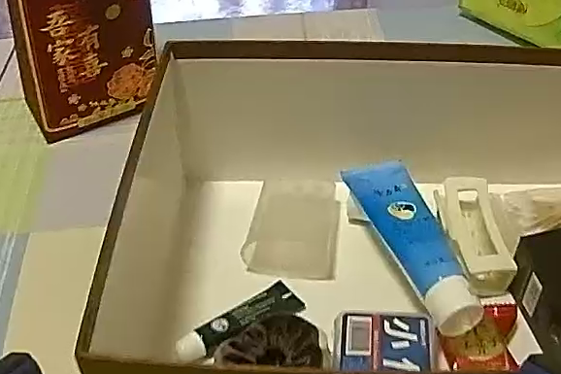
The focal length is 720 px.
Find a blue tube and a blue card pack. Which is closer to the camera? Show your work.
Blue tube: at (399, 229), depth ≈ 42.9 cm
Blue card pack: at (383, 340), depth ≈ 37.9 cm
Depths: 37.9 < 42.9
Closer: blue card pack
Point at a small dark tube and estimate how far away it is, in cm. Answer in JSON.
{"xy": [247, 316], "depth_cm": 41.8}
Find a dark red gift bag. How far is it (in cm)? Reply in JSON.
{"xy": [83, 40], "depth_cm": 50.9}
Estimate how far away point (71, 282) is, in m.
0.45
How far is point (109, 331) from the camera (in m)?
0.31
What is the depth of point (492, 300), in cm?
43.2
